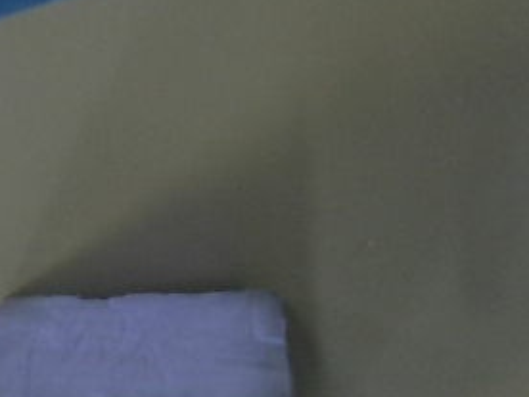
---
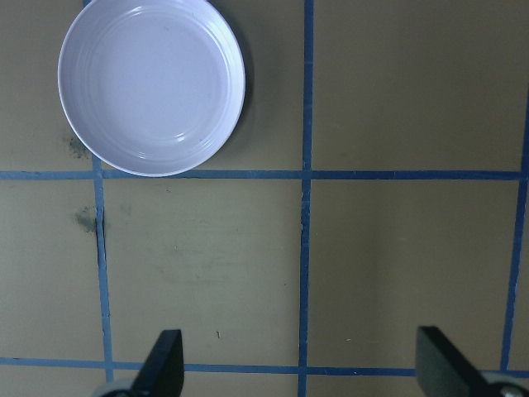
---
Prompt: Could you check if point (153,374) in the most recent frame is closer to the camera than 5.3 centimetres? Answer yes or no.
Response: no

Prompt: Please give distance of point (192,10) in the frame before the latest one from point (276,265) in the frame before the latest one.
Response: Roughly 5.6 centimetres.

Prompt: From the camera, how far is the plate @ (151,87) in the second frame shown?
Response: Approximately 42.2 centimetres.

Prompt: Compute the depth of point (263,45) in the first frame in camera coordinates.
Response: 17.9 centimetres, roughly.

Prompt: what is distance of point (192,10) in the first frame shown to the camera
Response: I'd say 17.5 centimetres.

